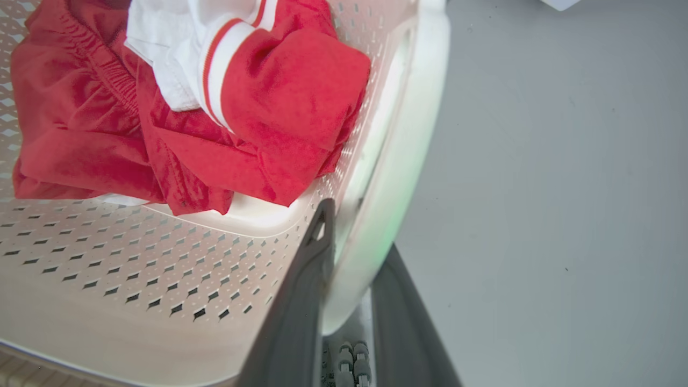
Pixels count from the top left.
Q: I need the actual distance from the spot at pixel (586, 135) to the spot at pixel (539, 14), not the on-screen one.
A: 17.9 centimeters
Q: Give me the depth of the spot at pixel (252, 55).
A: 13.9 centimeters
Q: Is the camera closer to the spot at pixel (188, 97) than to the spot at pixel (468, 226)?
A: yes
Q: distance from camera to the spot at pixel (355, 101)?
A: 13.7 centimeters
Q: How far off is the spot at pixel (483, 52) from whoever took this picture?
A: 34.9 centimeters
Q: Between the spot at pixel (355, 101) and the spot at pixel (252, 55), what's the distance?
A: 5.9 centimeters
